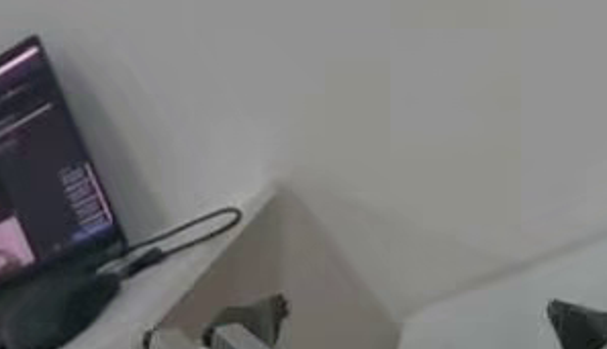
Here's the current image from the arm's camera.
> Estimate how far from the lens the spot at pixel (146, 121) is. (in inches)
Roughly 30.0in.
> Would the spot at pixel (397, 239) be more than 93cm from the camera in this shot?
nope
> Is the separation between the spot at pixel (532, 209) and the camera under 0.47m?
nope
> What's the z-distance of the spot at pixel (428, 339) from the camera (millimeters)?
Close to 671mm.
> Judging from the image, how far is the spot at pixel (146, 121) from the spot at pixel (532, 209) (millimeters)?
Just about 425mm.
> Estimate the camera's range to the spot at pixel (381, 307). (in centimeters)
75.2cm.
